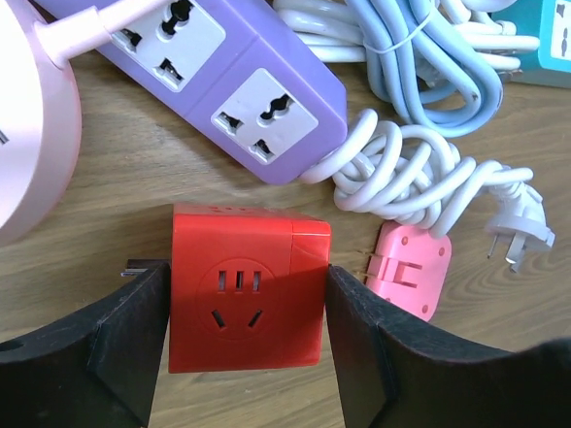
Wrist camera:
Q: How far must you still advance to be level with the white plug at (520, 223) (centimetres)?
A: 5.2 cm.
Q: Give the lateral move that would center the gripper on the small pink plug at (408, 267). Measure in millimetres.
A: Right: 98 mm.
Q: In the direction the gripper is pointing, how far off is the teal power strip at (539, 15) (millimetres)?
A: 162 mm.
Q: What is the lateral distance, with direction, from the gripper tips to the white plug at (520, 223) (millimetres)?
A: Right: 148 mm.
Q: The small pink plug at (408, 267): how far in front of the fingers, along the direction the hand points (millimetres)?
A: 52 mm.
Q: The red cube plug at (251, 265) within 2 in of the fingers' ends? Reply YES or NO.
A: YES.
